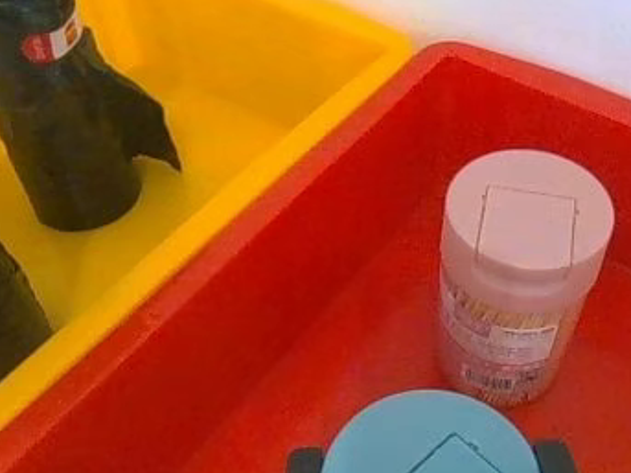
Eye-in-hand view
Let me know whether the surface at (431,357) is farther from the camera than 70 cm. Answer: no
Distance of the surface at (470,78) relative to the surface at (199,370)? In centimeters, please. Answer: It's about 15.2 cm.
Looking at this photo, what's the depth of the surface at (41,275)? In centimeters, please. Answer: Roughly 31.2 cm from the viewpoint.
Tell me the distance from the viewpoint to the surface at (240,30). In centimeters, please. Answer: About 34.2 cm from the camera.
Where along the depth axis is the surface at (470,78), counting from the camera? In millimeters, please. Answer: The camera is 284 mm from the surface at (470,78).
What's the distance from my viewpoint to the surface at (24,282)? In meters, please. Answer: The camera is 0.262 m from the surface at (24,282).
